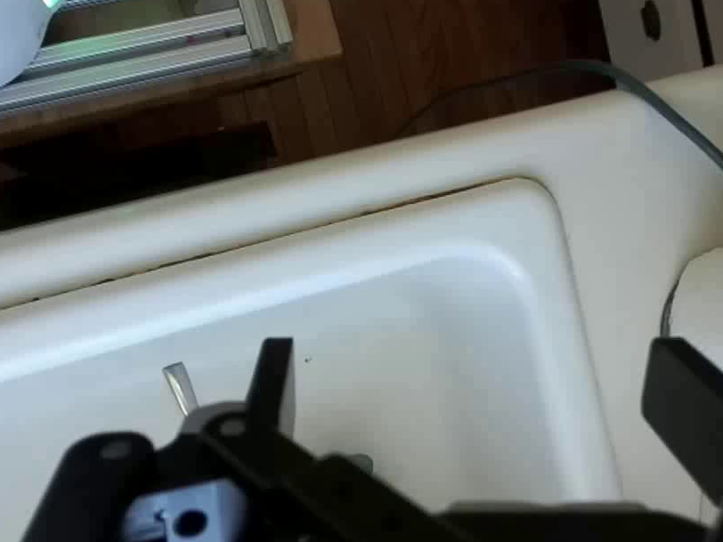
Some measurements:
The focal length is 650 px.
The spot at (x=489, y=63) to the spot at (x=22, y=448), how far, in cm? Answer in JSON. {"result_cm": 132}
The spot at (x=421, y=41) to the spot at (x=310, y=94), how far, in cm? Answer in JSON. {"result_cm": 30}
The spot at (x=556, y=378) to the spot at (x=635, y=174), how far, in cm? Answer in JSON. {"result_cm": 18}
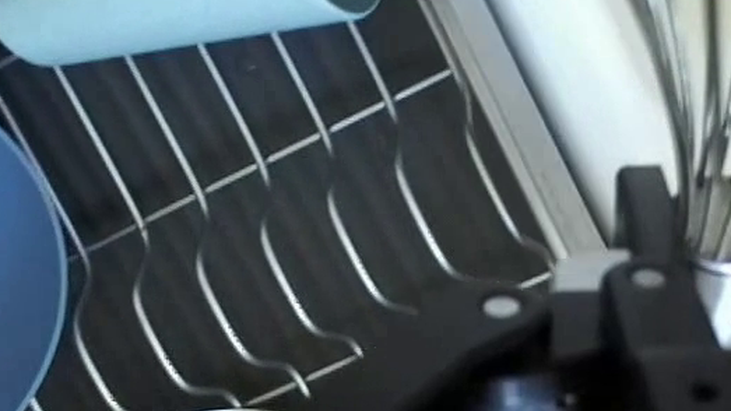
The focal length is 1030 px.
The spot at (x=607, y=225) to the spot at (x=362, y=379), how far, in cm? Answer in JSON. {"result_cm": 34}
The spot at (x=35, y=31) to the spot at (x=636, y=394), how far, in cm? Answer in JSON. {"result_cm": 33}
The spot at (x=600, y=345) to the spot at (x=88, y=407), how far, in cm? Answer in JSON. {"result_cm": 40}
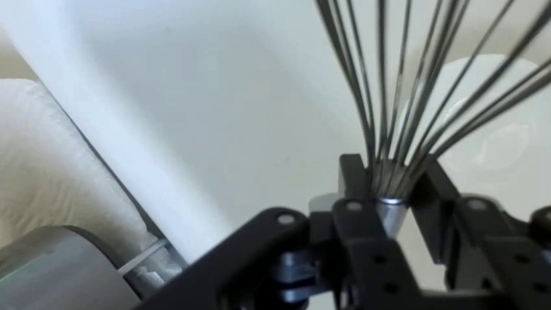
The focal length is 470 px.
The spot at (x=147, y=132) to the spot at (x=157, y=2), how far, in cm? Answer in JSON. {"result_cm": 11}
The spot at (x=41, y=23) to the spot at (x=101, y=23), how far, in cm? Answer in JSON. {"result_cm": 3}
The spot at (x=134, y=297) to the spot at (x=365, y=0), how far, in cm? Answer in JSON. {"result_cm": 29}
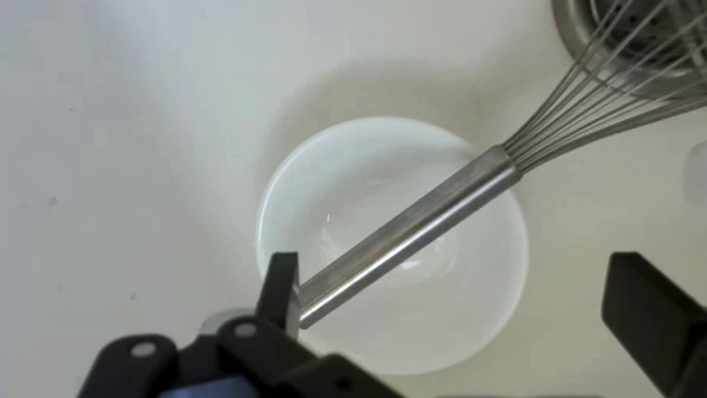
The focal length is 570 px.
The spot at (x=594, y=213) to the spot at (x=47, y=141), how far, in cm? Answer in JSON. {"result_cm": 26}
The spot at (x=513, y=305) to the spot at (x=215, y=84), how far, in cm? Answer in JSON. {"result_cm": 20}
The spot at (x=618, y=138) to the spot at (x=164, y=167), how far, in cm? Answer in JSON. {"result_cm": 23}
